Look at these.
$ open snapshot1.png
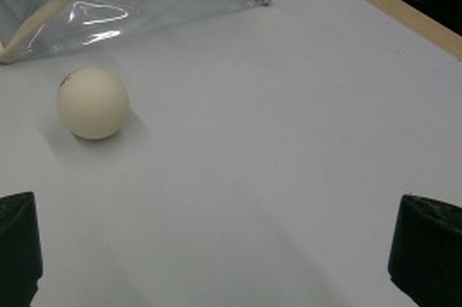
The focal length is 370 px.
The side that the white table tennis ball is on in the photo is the left.
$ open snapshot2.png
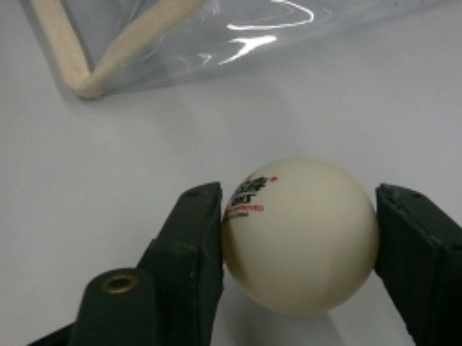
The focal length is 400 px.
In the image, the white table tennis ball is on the right.
